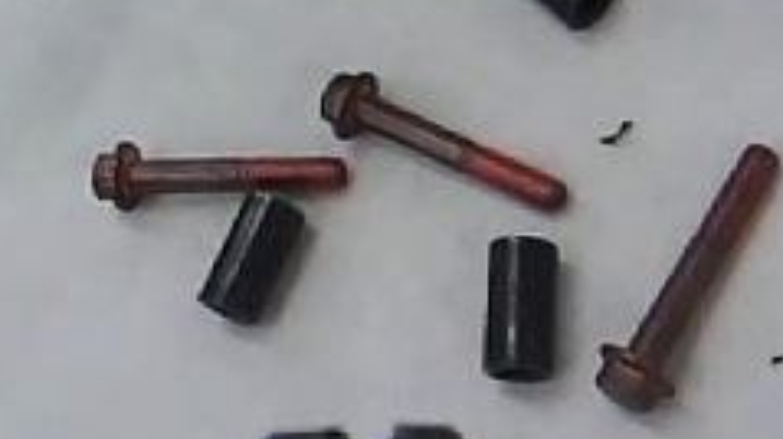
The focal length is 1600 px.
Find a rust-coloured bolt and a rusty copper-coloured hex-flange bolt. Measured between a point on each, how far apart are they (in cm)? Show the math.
Rust-coloured bolt: pixel (355, 109), depth ≈ 44.4 cm
Rusty copper-coloured hex-flange bolt: pixel (122, 175), depth ≈ 45.8 cm
Gap in the image plane ≈ 6.9 cm
Depth gap = 45.8 − 44.4 = 1.4 cm
Total distance = √(gap in the image plane² + depth gap²) = √(6.9² + 1.4²) = 7.0 cm
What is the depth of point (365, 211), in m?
0.442
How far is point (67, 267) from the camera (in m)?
0.468
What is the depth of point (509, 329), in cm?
39.7
